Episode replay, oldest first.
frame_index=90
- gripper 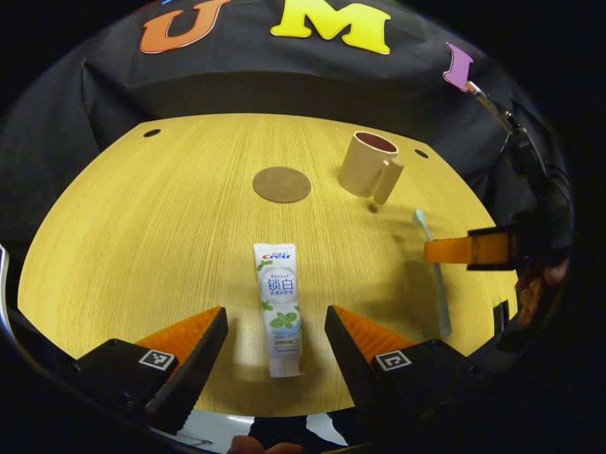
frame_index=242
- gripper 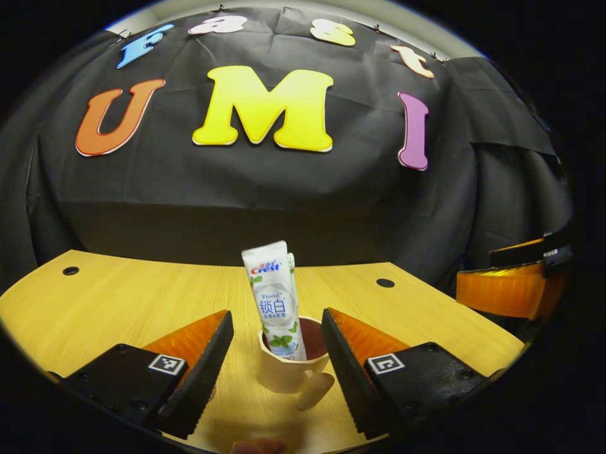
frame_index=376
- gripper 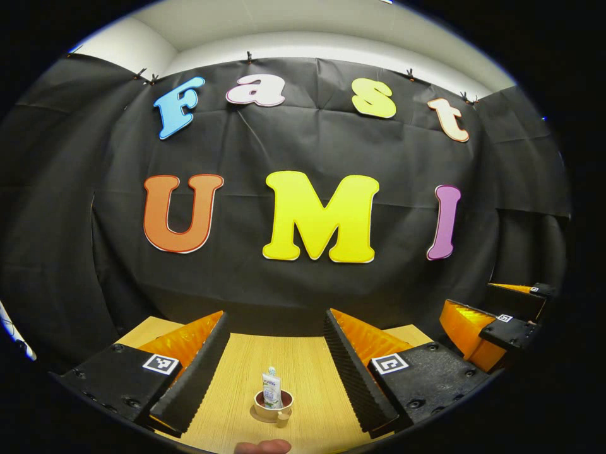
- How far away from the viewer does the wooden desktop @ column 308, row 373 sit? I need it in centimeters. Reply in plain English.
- From the lens, the wooden desktop @ column 308, row 373 is about 42.5 cm away.
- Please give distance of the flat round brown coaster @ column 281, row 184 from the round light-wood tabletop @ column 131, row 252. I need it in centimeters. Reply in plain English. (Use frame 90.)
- Going straight from the flat round brown coaster @ column 281, row 184 to the round light-wood tabletop @ column 131, row 252 covers 24.8 cm.
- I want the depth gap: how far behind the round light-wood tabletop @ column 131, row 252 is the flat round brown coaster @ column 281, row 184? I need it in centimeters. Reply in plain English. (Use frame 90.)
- The front-to-back separation from the round light-wood tabletop @ column 131, row 252 back to the flat round brown coaster @ column 281, row 184 is 12.5 cm.
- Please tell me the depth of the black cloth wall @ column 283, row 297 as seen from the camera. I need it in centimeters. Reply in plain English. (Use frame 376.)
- The depth of the black cloth wall @ column 283, row 297 is 59.6 cm.
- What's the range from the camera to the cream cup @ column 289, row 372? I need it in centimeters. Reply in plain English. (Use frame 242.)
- From the lens, the cream cup @ column 289, row 372 is about 13.1 cm away.
